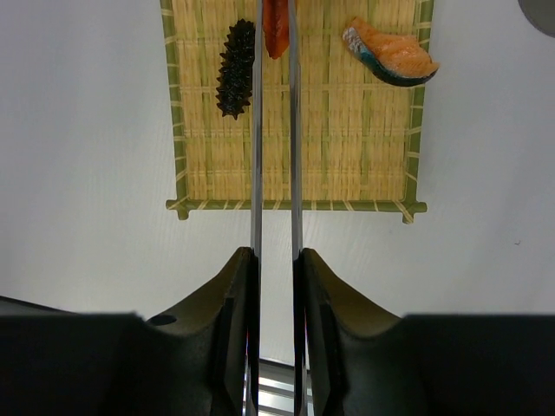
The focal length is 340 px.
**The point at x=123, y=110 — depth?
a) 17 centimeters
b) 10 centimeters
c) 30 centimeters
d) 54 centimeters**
c)

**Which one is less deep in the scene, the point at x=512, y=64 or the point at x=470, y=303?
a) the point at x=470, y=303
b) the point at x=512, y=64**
b)

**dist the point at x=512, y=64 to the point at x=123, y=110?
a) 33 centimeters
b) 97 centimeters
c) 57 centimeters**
a)

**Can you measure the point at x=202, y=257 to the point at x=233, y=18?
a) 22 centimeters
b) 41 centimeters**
a)

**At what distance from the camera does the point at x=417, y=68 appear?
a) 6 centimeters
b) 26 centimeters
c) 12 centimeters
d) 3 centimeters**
b)

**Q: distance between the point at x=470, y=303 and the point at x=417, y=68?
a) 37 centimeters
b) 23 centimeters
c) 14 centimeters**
b)

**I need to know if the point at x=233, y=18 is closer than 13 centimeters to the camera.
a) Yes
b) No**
b)

